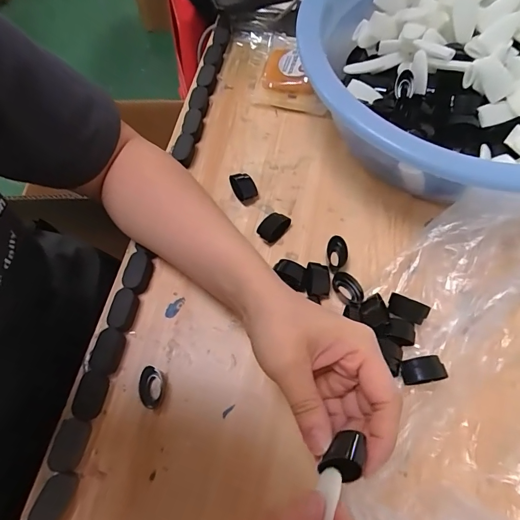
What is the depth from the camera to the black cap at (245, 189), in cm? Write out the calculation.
Edges: (236, 173), (250, 203)
Actual size parallel to the image plane ≈ 3.5 cm
Apparent size = √((250 − 236)² + (203 − 173)²) = 33 px
Focal length ≈ 380 px
Depth = focal length × actual size / apparent size = 380 × 3.5 / 33 = 40.3 cm
